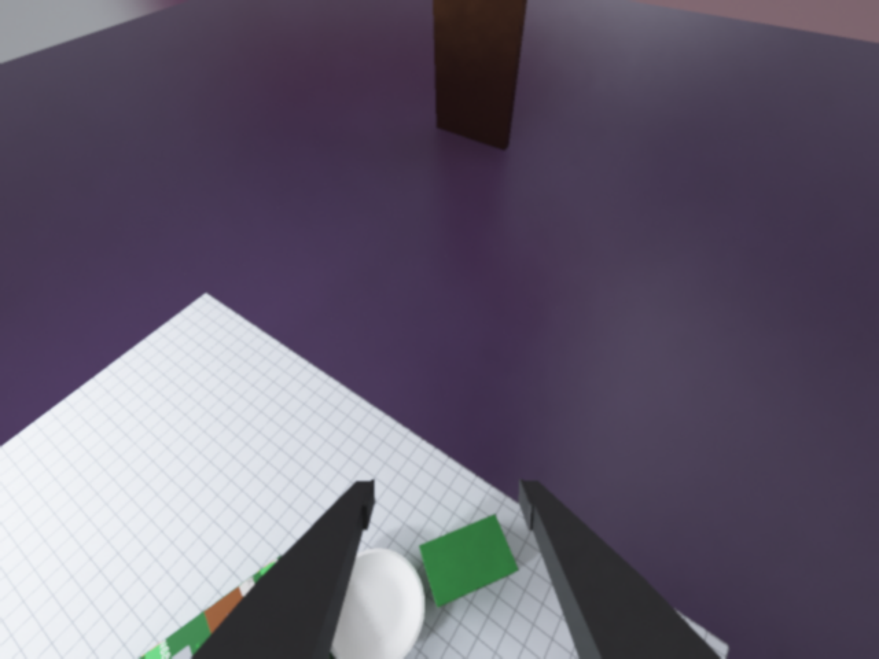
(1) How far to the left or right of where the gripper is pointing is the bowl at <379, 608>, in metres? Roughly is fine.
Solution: Close to 0.06 m to the left.
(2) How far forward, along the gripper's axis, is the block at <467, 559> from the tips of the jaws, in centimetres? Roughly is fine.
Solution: Looks like 18 cm.
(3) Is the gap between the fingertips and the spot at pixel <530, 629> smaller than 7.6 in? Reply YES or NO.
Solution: NO
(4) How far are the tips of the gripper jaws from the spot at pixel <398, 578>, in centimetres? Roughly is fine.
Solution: It's 29 cm.
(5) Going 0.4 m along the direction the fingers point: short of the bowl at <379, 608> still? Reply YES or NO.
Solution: NO
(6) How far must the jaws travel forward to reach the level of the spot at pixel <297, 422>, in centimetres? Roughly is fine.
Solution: 32 cm ahead.
